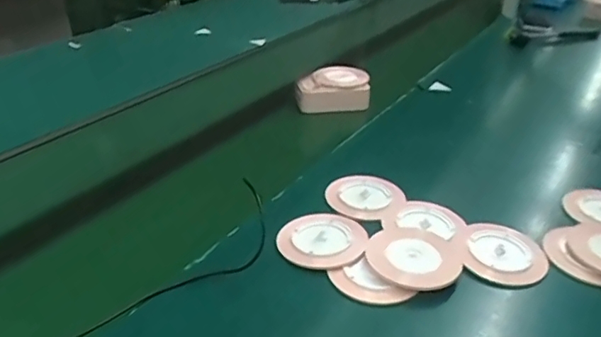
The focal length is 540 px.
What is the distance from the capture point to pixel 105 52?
4.246 ft

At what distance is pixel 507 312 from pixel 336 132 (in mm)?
486

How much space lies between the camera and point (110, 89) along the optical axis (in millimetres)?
1327

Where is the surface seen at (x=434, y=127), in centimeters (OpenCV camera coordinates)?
(28.2, -8.6, 114.5)

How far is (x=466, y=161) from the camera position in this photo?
118.3 cm

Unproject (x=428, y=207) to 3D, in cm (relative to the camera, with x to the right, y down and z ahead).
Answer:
(15.7, 4.8, 66.7)

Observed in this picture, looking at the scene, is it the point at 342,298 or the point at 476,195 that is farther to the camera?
the point at 476,195

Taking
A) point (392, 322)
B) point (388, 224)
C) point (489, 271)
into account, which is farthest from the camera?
point (388, 224)

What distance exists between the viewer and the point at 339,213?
2.178ft

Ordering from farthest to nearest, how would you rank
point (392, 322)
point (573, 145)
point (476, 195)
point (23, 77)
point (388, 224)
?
point (476, 195)
point (23, 77)
point (573, 145)
point (388, 224)
point (392, 322)

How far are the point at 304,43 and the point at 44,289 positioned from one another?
922 millimetres

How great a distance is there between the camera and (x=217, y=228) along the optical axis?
635 mm

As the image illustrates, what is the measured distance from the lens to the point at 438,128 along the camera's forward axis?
1.14 meters

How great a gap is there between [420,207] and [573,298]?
0.637 ft

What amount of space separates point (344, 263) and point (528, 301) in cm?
18.8

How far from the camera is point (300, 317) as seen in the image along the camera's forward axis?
516 millimetres

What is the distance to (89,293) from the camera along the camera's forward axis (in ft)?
1.75

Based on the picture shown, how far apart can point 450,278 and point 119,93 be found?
1052mm

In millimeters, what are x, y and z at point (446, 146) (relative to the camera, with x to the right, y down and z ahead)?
(315, -48, 1172)

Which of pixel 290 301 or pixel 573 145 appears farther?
pixel 573 145

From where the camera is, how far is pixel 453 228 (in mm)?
630

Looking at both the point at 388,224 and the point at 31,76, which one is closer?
the point at 388,224

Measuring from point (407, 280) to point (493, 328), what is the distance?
0.300ft
